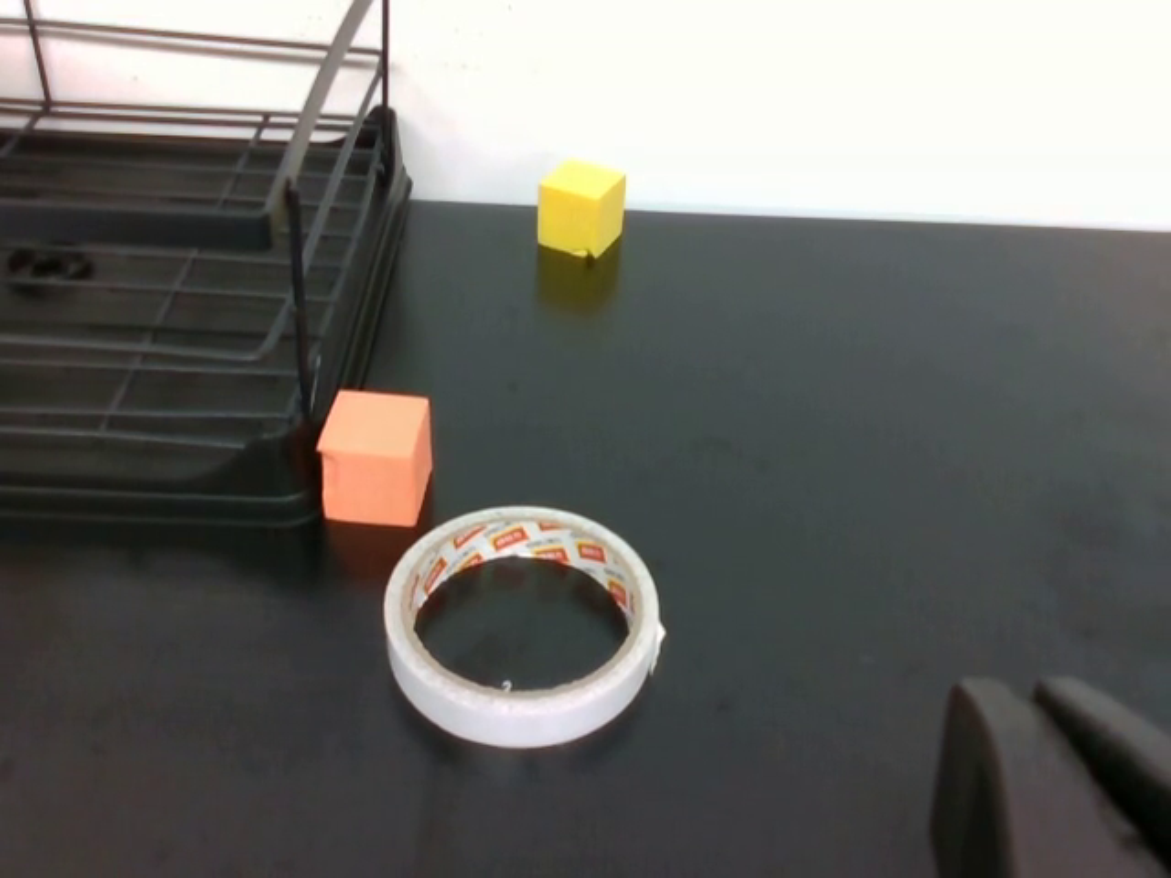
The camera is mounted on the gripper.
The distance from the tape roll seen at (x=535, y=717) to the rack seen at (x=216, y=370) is 221 mm.
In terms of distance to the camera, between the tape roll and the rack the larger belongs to the rack.
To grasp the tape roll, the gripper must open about 96 mm.
